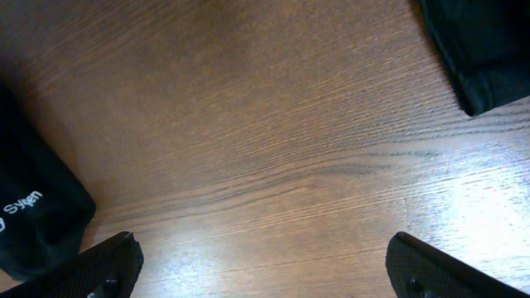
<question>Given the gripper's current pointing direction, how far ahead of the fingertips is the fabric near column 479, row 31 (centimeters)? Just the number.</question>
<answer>11.1</answer>
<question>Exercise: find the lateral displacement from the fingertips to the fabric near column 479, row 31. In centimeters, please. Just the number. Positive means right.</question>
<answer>13.5</answer>
